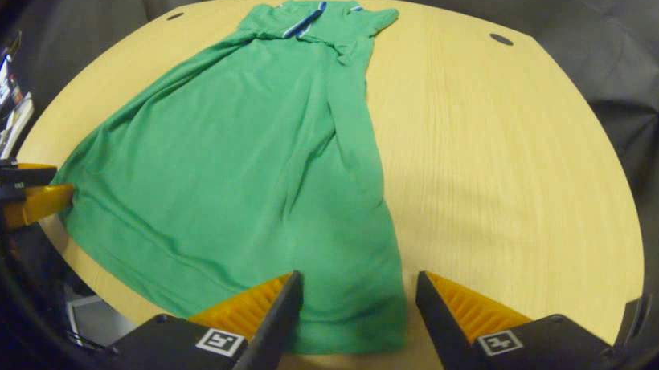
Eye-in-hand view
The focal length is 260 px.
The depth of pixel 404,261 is 15.5 centimeters.
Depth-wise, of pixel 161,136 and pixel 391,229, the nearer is pixel 391,229.
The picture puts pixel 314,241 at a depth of 16.4 centimeters.
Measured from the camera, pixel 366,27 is 32.2 centimeters away.
